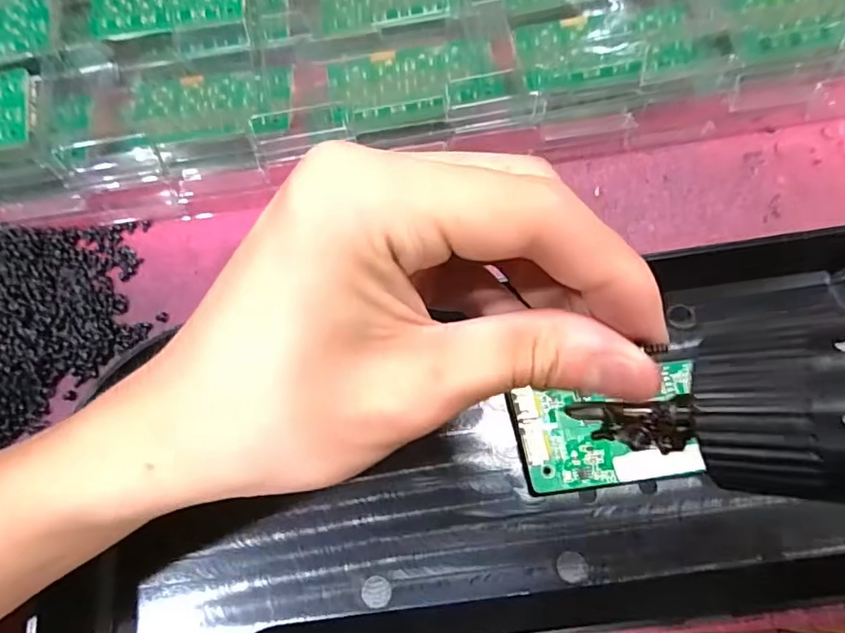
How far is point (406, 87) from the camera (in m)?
0.300
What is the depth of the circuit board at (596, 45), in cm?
30.3
